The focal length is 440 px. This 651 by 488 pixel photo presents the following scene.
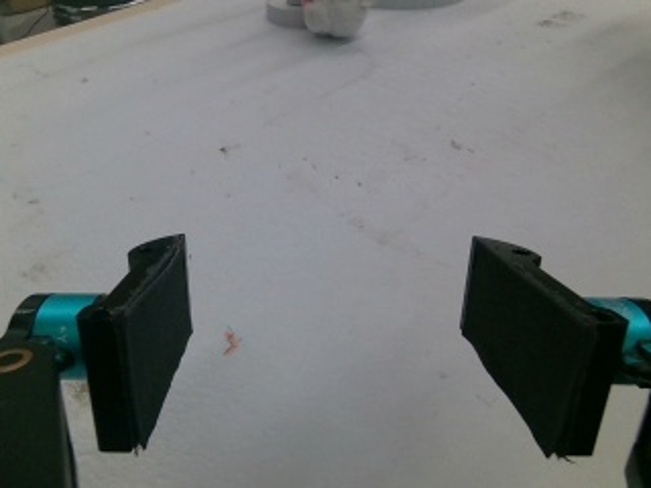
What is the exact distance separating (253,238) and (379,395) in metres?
0.10

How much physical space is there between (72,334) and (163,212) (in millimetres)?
172

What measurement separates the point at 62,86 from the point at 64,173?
11.6 cm

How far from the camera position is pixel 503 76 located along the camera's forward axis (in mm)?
350

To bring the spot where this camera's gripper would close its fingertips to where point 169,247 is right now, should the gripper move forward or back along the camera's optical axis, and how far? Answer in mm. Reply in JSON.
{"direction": "back", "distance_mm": 19}

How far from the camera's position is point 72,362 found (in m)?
0.07

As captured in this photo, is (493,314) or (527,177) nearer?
(493,314)

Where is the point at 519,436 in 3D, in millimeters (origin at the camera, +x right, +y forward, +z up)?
(70, 166, -70)

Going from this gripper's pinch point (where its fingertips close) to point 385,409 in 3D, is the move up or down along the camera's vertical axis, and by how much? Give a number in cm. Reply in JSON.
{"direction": "down", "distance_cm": 5.5}

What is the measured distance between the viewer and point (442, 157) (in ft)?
0.91

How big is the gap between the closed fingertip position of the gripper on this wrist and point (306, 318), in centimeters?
8.5

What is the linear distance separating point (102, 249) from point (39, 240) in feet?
0.12

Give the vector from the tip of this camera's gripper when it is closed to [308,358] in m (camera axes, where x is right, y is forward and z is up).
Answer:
(-0.006, 0.068, -0.040)

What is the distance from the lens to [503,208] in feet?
0.81

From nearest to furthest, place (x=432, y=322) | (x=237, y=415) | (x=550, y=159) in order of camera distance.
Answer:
(x=237, y=415) → (x=432, y=322) → (x=550, y=159)

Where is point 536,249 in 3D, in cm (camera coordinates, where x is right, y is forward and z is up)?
(10.4, 22.9, -0.3)

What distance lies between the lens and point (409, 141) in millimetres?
288

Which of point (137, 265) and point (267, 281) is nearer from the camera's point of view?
point (137, 265)

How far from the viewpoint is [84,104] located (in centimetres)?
30.7

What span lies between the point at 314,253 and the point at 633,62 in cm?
32.5

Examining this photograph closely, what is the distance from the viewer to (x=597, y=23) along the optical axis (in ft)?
1.39

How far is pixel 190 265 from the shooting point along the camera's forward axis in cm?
21.2

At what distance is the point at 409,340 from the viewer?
0.19m

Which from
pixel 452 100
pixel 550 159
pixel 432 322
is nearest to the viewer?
pixel 432 322

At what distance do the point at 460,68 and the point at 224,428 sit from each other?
0.32 meters

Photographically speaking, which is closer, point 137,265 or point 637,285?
point 137,265

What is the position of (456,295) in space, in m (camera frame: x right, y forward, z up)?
(0.059, 0.207, -0.024)
